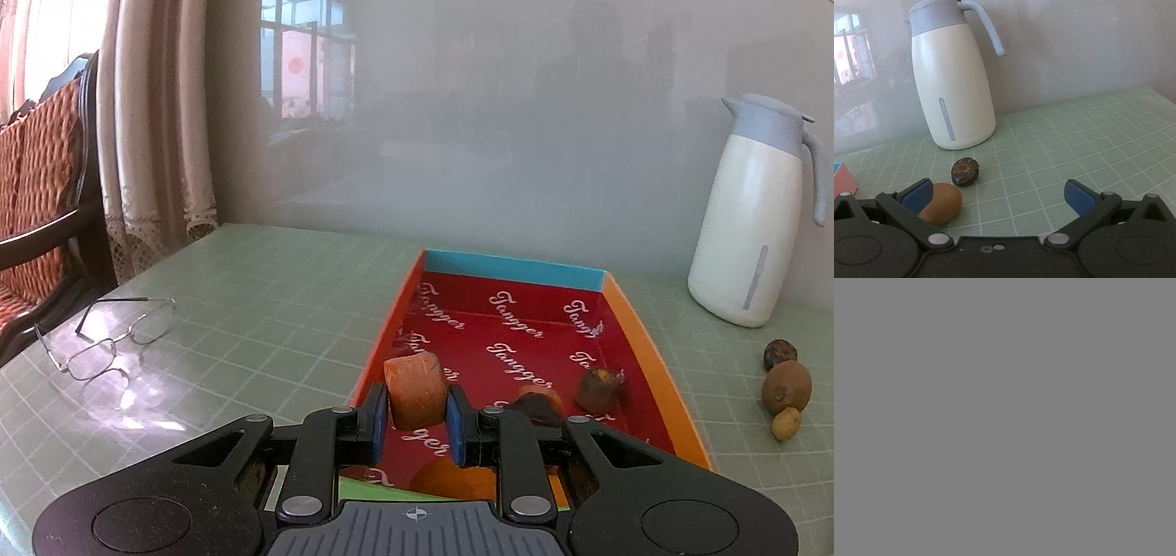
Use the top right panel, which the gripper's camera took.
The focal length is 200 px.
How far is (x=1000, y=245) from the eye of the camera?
5.6 cm

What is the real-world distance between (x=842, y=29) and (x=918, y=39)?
0.265 metres

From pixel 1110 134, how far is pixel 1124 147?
0.142 feet

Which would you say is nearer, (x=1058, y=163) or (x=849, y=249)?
(x=849, y=249)

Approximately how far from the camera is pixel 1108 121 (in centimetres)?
35.3

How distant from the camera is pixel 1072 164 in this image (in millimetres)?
273

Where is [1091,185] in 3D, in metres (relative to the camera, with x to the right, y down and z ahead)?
(0.108, 0.058, 0.232)

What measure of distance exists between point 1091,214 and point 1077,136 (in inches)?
10.89

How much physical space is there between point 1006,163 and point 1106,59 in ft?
1.231

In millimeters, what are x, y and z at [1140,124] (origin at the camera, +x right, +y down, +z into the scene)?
(260, -26, 323)

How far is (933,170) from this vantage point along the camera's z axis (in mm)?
317

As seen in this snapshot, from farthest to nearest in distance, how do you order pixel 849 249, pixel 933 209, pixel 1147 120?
pixel 1147 120, pixel 933 209, pixel 849 249

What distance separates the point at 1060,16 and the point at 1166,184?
0.389 meters

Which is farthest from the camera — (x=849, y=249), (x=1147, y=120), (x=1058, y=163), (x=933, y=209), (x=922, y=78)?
(x=1147, y=120)

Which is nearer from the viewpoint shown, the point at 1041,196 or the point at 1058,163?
the point at 1041,196

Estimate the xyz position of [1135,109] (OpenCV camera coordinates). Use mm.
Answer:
(287, -63, 377)

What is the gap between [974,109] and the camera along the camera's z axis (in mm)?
332

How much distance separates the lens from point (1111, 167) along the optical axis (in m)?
0.251

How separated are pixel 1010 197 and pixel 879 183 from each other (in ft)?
0.759

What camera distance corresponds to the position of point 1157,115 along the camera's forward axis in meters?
0.338

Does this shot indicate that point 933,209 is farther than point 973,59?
No

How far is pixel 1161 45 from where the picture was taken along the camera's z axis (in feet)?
1.423

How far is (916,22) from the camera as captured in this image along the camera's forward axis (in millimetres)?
266
